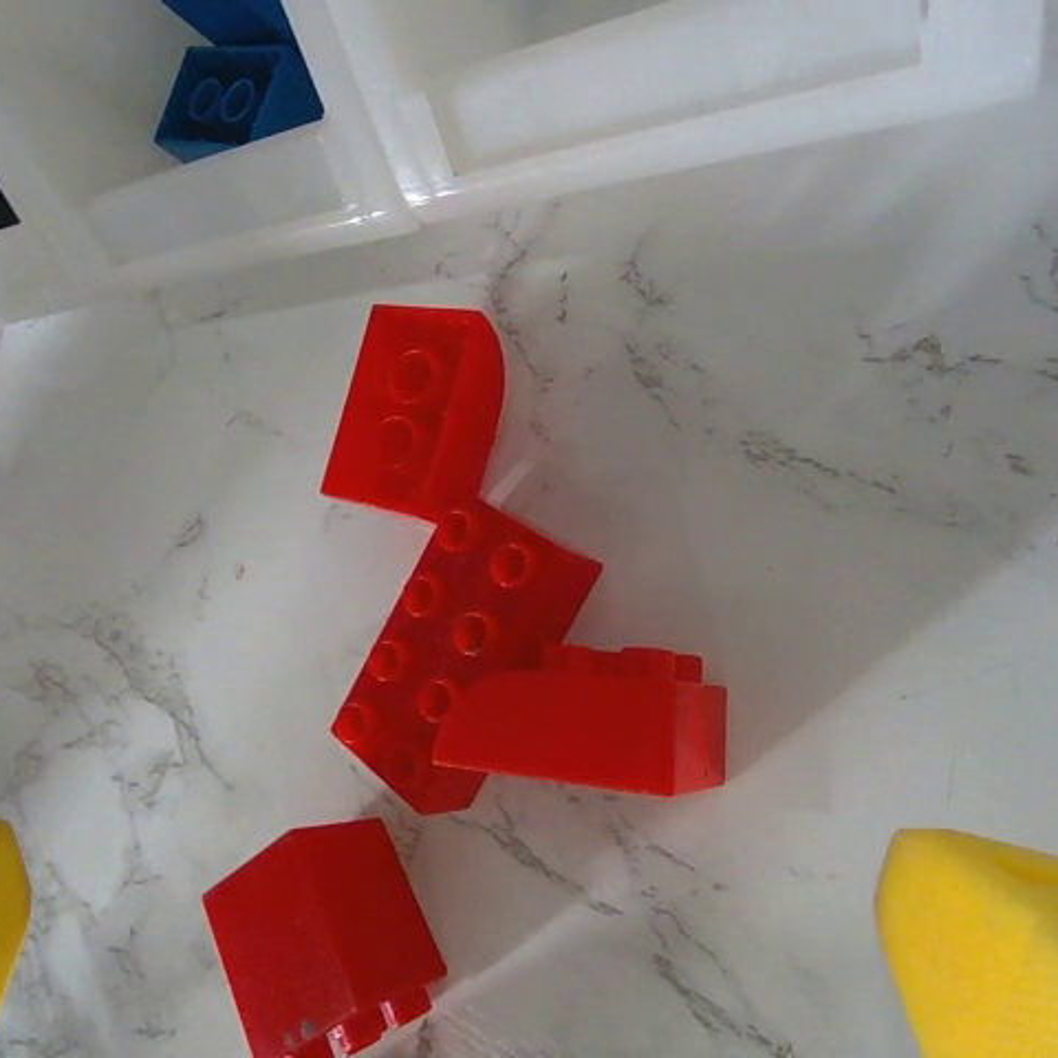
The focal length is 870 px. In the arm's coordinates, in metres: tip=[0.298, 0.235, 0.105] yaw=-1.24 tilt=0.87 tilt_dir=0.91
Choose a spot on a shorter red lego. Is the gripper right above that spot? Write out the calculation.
Shorter red lego: pixel (631, 721)
Where the gripper would land: (714, 828)
Error right in the image ≈ -0.003 m
Error up in the image ≈ 0.018 m
Image right, in the arm's axes = (cos(yaw), sin(yaw)) = (cos(-1.24), sin(-1.24)) = (0.325, -0.946)
Image up, in the arm's axes = (-sin(yaw), cos(yaw)) = (0.946, 0.325)
Move = error right * image right + error up * image up = -0.003 * (0.325, -0.946) + 0.018 * (0.946, 0.325) = (0.016, 0.009) m
Target = tip + move = (0.298, 0.235) + (0.016, 0.009) = (0.314, 0.244) m
Distance to move = sqrt(0.016^2 + 0.009^2) = 0.018 m
Lined up (within 0.02 m)? 0.018 < 0.02, so yes
